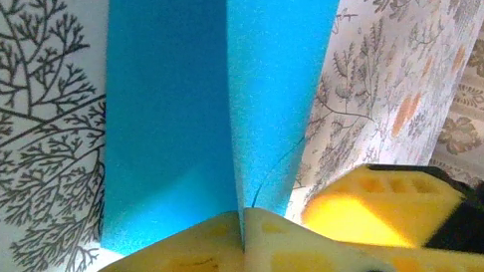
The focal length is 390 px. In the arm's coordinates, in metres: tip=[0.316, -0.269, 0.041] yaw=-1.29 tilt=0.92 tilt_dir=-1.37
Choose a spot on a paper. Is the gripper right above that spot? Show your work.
Paper: pixel (214, 27)
Going straight down, the gripper lands at: (173, 186)
Error right in the picture ≈ 0.005 m
Error up in the picture ≈ 0.047 m
Picture right, in the arm's axes = (cos(yaw), sin(yaw)) = (cos(-1.29), sin(-1.29)) = (0.277, -0.961)
Picture up, in the arm's axes = (-sin(yaw), cos(yaw)) = (0.961, 0.277)
Move = error right × picture right + error up × picture up = 0.005 × (0.277, -0.961) + 0.047 × (0.961, 0.277) = (0.047, 0.008) m
New position = tip + move = (0.316, -0.269) + (0.047, 0.008) = (0.363, -0.261) m
Length of the move = √(0.047² + 0.008²) = 0.048 m
Lined up (within 0.02 m)? 0.048 ≥ 0.02, so no
